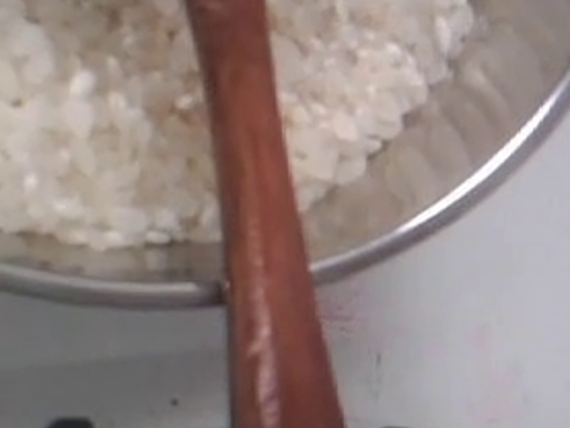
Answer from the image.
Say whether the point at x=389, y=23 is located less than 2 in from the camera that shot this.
No.
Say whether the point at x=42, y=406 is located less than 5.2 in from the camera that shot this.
No.
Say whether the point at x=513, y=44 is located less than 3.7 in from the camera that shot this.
No.
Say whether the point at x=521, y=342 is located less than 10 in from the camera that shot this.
Yes.
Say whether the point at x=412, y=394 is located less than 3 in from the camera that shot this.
No.
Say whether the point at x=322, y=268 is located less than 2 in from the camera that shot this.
No.
